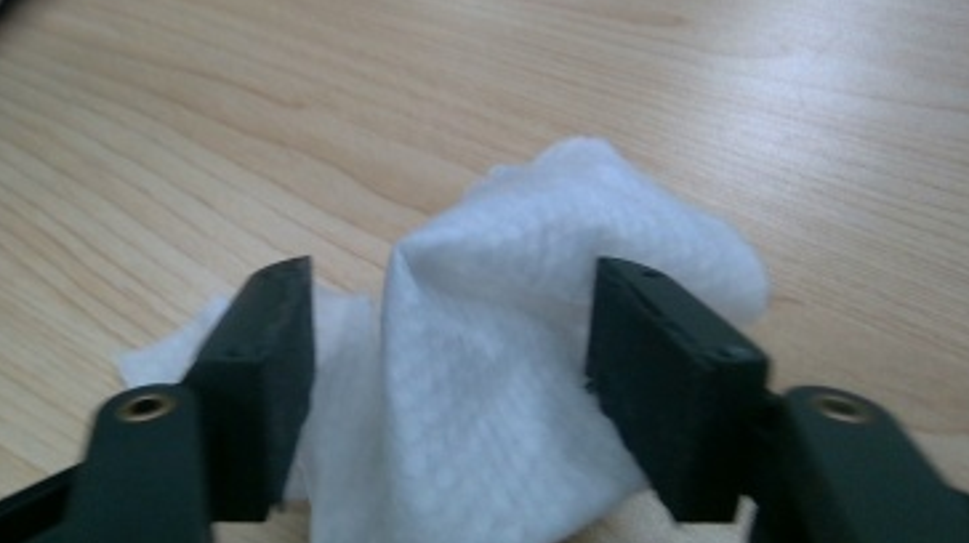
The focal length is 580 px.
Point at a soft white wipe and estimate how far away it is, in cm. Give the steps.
Pixel: (464, 459)
Opposite edges: (413, 234), (609, 510)
Size in pixels = √((609 - 413)² + (510 - 234)²) = 339 px
True size ≈ 5.1 cm
Depth = focal length · true size / size in pixels = 580 · 5.1 / 339 = 8.7 cm
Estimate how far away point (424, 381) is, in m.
0.086
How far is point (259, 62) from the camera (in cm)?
18.7
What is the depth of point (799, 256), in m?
0.136
